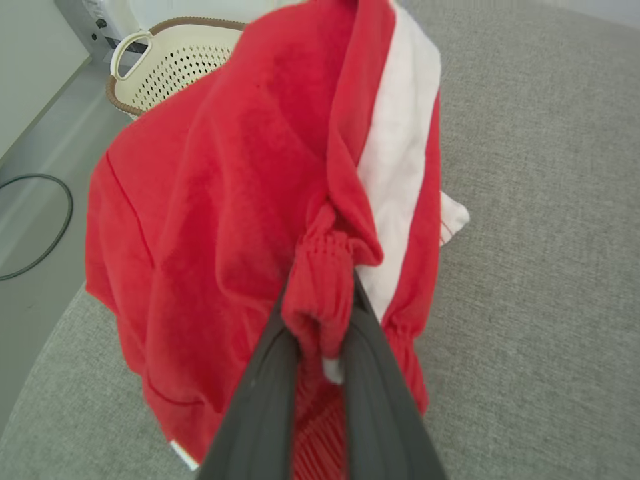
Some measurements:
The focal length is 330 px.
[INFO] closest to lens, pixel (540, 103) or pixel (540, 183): pixel (540, 183)
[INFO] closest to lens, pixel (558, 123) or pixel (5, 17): pixel (558, 123)
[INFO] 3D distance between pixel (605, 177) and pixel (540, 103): 64 millimeters
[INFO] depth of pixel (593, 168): 190 millimeters
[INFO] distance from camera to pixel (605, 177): 187 millimeters
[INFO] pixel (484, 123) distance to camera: 205 millimeters
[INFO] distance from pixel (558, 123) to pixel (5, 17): 743 millimeters
